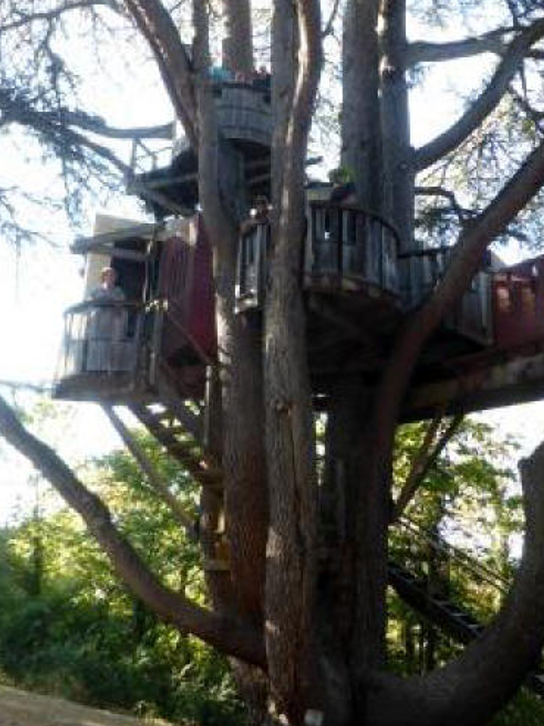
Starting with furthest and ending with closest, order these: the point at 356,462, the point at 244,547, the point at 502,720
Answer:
the point at 502,720 > the point at 356,462 > the point at 244,547

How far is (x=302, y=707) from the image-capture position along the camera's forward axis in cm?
806

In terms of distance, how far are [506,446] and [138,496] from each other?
24.0ft

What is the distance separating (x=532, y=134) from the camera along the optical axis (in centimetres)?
1394

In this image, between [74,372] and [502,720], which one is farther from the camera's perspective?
[502,720]

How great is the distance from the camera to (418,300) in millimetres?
10247

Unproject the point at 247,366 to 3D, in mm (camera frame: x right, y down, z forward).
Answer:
(-245, 36, 9248)

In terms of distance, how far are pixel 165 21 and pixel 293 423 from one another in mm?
4568

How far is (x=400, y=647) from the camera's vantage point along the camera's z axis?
14724mm

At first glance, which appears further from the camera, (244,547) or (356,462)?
(356,462)

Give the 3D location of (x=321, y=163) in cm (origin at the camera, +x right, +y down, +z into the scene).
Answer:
(73, -295, 1343)

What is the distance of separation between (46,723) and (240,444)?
398 centimetres

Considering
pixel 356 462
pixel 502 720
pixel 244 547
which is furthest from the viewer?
pixel 502 720

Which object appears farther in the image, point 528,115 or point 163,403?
point 528,115

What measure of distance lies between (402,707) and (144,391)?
13.8 ft

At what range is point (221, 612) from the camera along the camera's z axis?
8959mm

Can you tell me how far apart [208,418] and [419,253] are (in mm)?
3070

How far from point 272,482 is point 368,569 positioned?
2.26 metres

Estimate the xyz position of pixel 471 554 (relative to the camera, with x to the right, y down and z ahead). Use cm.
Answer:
(344, 330, 1579)

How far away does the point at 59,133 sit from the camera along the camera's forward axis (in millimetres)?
11623

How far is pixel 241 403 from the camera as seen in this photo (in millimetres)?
9074

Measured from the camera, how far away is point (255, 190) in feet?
44.1

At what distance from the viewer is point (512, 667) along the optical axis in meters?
8.60
